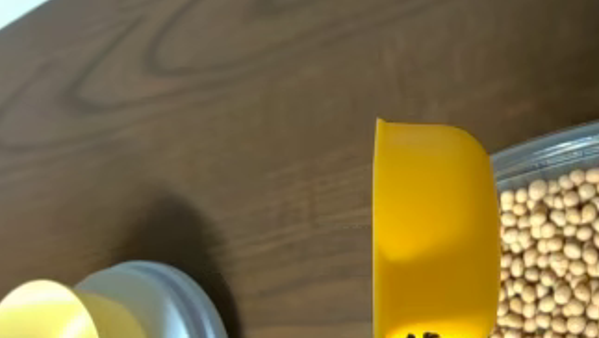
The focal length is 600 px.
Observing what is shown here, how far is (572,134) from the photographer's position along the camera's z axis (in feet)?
0.735

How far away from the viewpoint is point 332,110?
1.221 feet

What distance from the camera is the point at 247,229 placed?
391 mm

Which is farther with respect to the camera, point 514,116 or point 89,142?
point 89,142

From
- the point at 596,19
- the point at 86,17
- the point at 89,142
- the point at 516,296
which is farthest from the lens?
the point at 86,17

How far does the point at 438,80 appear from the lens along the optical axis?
0.336 m

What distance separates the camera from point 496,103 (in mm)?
313

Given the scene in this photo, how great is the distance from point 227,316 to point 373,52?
0.617ft

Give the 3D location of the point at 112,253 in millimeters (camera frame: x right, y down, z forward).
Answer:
(-135, 62, 458)

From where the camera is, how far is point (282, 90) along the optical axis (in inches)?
15.65

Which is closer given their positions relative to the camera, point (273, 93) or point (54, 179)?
point (273, 93)

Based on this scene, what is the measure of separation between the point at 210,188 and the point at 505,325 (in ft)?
0.764

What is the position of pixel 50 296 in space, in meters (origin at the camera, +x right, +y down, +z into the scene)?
(-0.141, 0.073, 0.362)

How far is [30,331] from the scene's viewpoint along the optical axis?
1.269 feet

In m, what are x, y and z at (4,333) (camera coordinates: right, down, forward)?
(-0.177, 0.100, 0.383)

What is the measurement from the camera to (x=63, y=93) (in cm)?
52.8

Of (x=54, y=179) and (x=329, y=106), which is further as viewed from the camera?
(x=54, y=179)

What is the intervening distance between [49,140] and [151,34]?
13.1cm

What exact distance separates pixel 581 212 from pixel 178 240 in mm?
276

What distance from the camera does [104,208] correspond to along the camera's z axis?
1.547 feet

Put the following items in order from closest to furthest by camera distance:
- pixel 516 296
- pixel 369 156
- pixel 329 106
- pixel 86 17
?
pixel 516 296 < pixel 369 156 < pixel 329 106 < pixel 86 17

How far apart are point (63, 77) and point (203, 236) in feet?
0.709

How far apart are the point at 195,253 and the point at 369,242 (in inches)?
5.16
